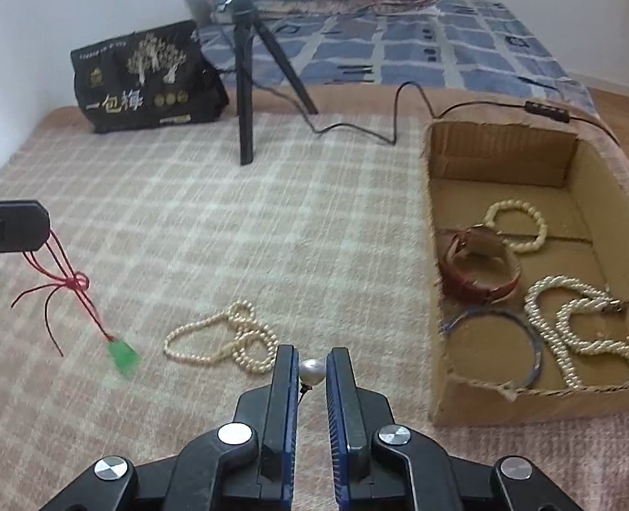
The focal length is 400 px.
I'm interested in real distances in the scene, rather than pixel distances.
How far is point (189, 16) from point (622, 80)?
176.3 cm

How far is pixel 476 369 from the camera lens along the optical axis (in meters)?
0.233

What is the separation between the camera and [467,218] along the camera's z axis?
33.3 centimetres

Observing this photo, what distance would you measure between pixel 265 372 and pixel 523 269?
21.2 cm

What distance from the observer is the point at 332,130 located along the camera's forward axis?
0.470 m

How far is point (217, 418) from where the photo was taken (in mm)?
235

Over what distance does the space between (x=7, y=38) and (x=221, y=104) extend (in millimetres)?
460

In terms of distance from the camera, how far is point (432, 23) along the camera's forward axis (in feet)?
2.882

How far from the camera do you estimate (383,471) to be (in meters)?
0.073

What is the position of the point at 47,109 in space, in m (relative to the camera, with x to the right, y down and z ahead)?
(-0.532, -0.292, 0.631)

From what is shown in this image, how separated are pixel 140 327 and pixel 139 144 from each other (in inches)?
12.80

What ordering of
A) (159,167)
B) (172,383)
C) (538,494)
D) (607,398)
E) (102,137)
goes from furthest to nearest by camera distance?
(102,137)
(159,167)
(172,383)
(607,398)
(538,494)

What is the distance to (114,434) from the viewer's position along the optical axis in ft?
0.748

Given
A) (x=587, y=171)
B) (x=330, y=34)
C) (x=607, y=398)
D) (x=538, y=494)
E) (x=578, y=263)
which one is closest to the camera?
(x=538, y=494)

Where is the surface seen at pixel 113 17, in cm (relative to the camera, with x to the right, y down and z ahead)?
(-47.8, -57.1, 74.5)

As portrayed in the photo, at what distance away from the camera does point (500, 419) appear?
0.655 feet

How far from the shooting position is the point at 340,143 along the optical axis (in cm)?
44.6

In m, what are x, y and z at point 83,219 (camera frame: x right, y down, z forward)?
(-0.262, -0.041, 0.399)

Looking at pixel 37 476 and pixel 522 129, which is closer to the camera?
pixel 37 476

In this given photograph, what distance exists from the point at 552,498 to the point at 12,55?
0.856m

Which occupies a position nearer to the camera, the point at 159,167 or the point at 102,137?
the point at 159,167

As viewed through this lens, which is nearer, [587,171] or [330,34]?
[587,171]

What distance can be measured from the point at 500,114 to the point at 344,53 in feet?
1.298
